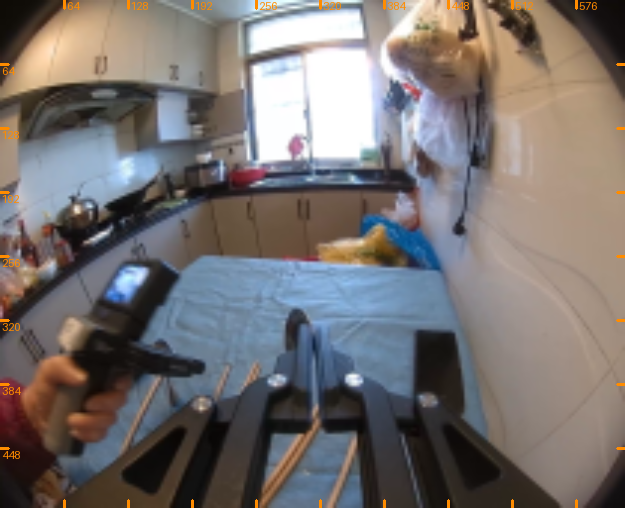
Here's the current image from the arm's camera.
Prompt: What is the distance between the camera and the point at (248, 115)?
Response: 6.0 feet.

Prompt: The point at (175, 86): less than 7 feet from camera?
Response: Yes.

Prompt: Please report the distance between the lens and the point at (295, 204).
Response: 5.0 feet.

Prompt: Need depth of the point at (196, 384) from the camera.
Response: 1.0 feet.

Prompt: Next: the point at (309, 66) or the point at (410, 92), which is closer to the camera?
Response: The point at (410, 92).

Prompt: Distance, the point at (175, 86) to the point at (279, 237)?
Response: 4.8 feet.

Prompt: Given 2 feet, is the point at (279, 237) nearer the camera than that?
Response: No.

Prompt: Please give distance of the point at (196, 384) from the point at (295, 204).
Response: 4.5 feet.

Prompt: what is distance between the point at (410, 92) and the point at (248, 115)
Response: 5.6 feet.

